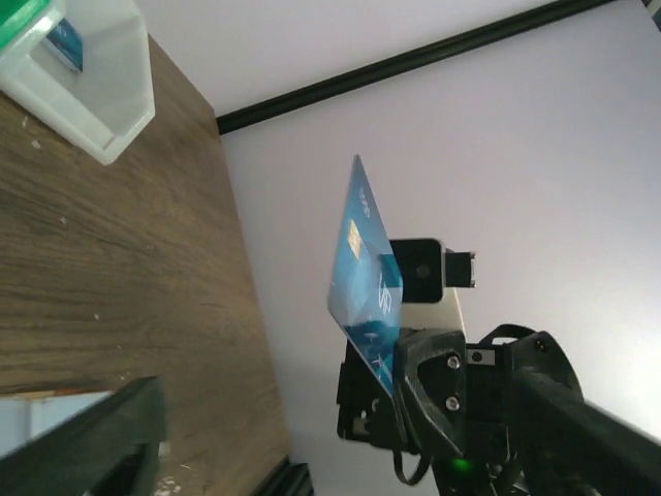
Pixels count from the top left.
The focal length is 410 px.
lens-to-surface at [568, 370] distance: 275 millimetres
viewer distance to the card near [362, 275]: 128 millimetres
measured depth of the surface at [391, 71]: 875 millimetres
estimated depth of the surface at [509, 380]: 223 millimetres
Euclidean the surface at [178, 99]–the surface at [391, 71]: 454 millimetres
the surface at [497, 92] camera distance: 838 millimetres
the surface at [482, 420] distance to camera: 214 millimetres
